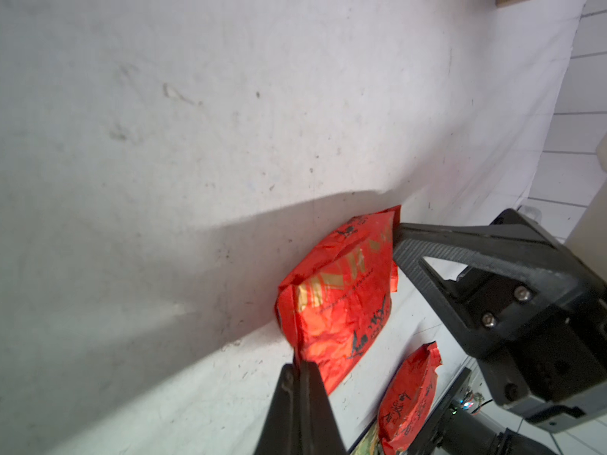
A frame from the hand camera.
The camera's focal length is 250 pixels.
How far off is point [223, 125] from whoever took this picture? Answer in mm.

about 72 mm

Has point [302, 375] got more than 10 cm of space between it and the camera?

no

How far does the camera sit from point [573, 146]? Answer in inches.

about 17 in

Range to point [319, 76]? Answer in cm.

about 9 cm

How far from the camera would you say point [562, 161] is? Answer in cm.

about 45 cm

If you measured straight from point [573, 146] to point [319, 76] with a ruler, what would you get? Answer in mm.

about 567 mm

